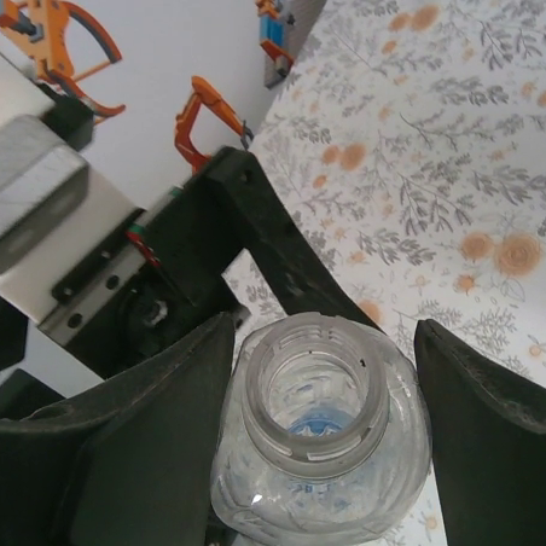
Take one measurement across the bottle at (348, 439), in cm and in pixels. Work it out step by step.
Physical size: about 5.6 cm
Edge pixels: (224, 417), (430, 454)
Size in pixels = sqrt((430 - 224)^2 + (454 - 417)^2) = 209 px
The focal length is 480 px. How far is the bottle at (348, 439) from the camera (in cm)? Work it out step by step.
Depth = focal length * physical size / size in pixels = 480 * 5.6 / 209 = 12.9 cm
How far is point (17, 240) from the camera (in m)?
0.154
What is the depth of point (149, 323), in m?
0.208
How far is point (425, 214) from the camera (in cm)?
50.7
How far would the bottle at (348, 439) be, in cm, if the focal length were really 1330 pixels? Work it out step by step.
Depth = focal length * physical size / size in pixels = 1330 * 5.6 / 209 = 35.6 cm
